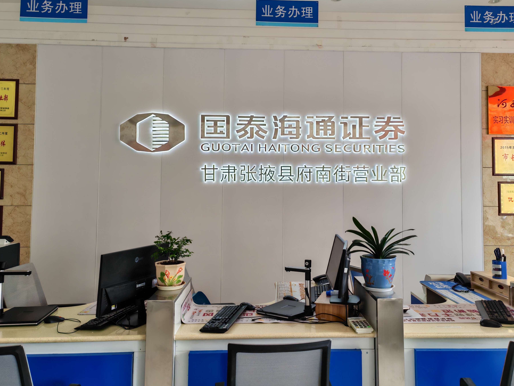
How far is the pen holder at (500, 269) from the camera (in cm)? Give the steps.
Edge pixels: (499, 260), (499, 279)
Real size ≈ 13.0 cm
Size in the image = 279 - 260 = 19 px
Focal length ≈ 450 px
Distance from the camera = focal length × real size / size in the image = 450 × 13.0 / 19 = 307.9 cm
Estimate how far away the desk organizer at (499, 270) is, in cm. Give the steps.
Edge pixels: (498, 260), (498, 279)
Real size ≈ 13.0 cm
Size in the image = 279 - 260 = 19 px
Distance from the camera = focal length × real size / size in the image = 450 × 13.0 / 19 = 307.9 cm
